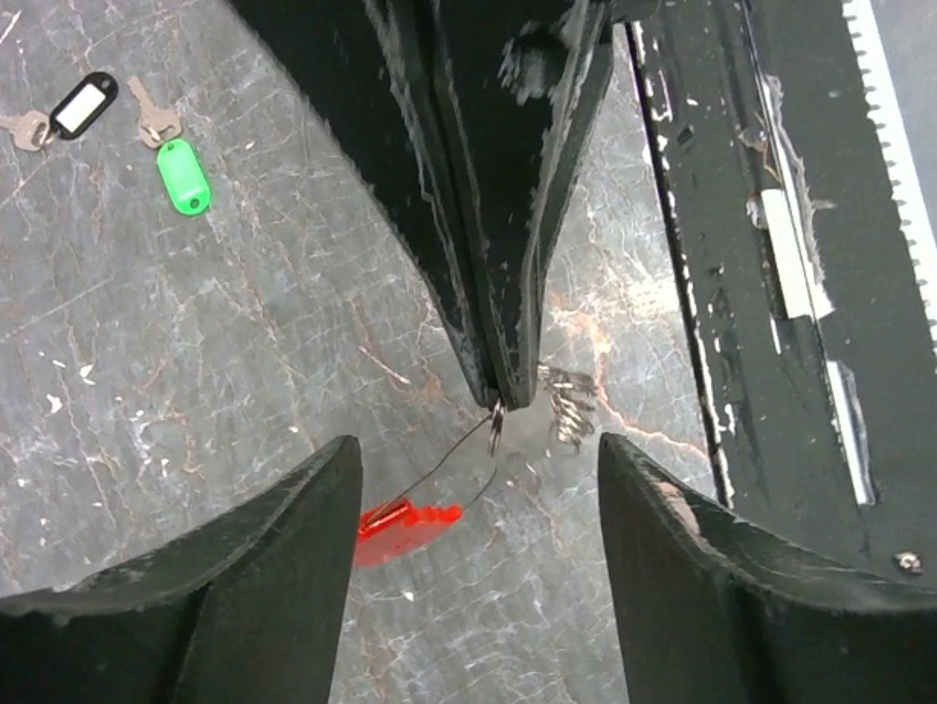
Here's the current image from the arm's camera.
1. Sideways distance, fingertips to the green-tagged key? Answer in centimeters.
Left: 18 centimeters
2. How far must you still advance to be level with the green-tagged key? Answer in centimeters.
Around 26 centimeters
